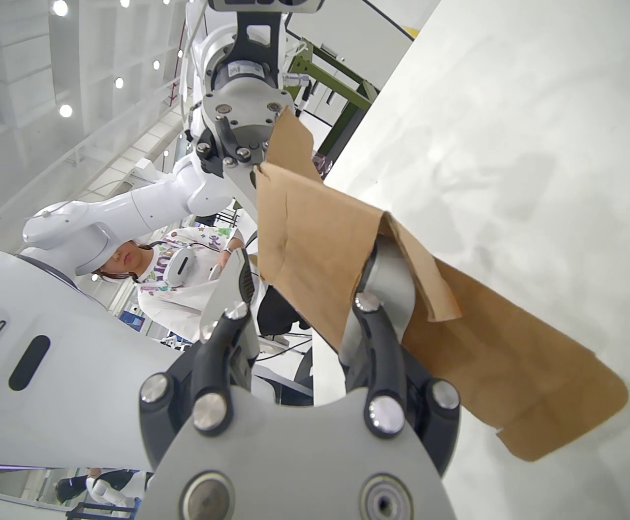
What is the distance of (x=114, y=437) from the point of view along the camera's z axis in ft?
1.084

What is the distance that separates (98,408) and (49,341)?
12.1cm

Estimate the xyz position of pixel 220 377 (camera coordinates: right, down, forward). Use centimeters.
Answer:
(-2.4, 3.6, 6.5)

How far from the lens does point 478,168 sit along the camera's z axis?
230 millimetres

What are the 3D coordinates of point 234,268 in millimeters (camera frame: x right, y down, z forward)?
(-33, 9, 107)

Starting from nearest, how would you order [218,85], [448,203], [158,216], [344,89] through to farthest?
[218,85] → [448,203] → [158,216] → [344,89]

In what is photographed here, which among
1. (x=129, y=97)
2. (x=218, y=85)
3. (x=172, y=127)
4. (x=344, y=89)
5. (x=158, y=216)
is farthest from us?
(x=172, y=127)

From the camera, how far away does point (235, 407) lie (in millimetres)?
60

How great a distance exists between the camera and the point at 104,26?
3.686 meters

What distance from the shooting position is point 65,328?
314 millimetres

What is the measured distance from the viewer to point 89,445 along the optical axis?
305 millimetres

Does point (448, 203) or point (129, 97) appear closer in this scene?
point (448, 203)

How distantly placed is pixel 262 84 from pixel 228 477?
9.06 inches

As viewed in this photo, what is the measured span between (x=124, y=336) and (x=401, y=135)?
22.65 inches

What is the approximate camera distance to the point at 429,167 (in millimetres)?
293

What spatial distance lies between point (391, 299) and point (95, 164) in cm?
703.7

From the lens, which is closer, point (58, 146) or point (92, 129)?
point (58, 146)

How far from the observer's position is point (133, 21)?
4204mm

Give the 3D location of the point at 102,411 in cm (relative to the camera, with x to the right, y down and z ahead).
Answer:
(-30.3, 24.2, 32.3)

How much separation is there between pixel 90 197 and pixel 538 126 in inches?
264.85

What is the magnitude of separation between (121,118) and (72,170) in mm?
1566

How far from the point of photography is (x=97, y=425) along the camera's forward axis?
1.032ft

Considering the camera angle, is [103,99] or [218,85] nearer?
[218,85]
